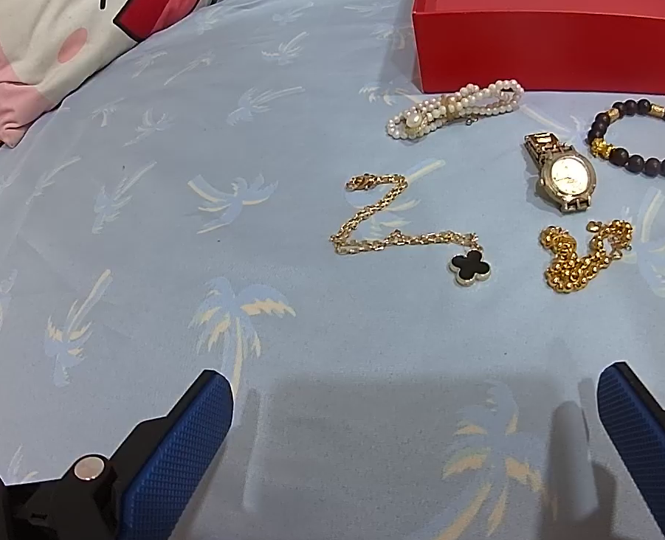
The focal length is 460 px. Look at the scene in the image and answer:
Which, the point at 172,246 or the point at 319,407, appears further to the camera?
the point at 172,246

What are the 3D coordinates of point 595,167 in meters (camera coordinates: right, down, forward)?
(0.114, -0.045, 0.171)

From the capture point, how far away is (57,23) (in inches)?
14.38

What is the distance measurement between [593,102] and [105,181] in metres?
0.290

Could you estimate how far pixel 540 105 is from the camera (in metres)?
0.207

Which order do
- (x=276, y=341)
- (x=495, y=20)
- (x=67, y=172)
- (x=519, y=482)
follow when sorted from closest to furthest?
(x=519, y=482), (x=276, y=341), (x=495, y=20), (x=67, y=172)

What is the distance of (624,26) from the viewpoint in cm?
16.9

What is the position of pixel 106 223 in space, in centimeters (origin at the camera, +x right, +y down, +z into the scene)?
(-12.6, -2.3, 22.9)

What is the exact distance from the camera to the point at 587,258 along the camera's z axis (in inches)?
5.59

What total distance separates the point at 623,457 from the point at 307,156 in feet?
0.621

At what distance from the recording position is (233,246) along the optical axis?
191 mm

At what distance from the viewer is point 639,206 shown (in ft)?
0.496

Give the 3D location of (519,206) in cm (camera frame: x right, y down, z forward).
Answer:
(7.4, -2.5, 16.8)

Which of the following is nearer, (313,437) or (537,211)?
(313,437)

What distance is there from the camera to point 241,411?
14.3cm

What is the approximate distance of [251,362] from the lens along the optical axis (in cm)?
15.4

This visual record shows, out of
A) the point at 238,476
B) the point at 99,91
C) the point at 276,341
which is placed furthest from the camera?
the point at 99,91

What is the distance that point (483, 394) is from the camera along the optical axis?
12.6 centimetres

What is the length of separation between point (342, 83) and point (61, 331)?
213mm

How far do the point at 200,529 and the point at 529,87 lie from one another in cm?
25.1

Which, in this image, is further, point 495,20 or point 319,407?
point 495,20

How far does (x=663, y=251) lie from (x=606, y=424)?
0.267ft

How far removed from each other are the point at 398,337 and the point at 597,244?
8.1 centimetres
